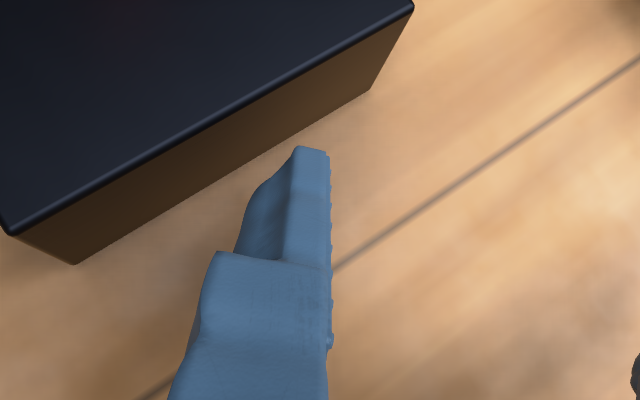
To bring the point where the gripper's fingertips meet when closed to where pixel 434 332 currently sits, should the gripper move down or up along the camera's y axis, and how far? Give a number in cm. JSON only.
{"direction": "down", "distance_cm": 4.0}

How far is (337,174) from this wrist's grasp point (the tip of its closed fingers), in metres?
0.032

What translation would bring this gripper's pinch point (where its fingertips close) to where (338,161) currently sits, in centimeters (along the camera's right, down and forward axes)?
(0.7, -1.4, 3.1)

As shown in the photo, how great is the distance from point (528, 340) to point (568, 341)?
1.4 centimetres

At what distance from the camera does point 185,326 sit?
16.2cm

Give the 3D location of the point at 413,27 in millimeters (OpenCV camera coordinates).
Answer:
(33, -61, 198)

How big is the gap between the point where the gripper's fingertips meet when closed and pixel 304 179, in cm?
2.6

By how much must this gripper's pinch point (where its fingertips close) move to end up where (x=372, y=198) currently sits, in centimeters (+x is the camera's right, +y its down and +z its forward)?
(1.8, -0.2, 3.0)

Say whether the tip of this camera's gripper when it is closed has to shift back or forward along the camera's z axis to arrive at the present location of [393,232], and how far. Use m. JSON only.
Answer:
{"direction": "forward", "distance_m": 0.028}

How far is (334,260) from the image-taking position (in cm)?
17.4

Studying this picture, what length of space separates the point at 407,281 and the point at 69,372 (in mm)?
102

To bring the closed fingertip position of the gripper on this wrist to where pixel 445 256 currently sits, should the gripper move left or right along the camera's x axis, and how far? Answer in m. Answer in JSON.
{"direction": "right", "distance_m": 0.041}

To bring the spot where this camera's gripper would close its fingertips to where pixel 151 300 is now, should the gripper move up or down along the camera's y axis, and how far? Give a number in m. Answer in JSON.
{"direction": "down", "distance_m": 0.028}

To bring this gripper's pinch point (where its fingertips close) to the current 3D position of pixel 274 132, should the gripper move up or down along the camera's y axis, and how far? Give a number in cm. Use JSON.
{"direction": "up", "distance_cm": 2.1}

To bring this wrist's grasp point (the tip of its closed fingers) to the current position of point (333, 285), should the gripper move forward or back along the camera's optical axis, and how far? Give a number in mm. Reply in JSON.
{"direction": "forward", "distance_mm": 21}

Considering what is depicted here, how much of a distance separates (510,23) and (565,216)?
7.3 centimetres

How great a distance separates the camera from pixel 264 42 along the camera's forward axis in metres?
0.133

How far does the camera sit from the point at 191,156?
13.8 centimetres

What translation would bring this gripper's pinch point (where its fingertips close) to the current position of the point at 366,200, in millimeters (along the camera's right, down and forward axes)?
(16, -1, 29)

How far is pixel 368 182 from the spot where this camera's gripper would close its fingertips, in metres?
0.036
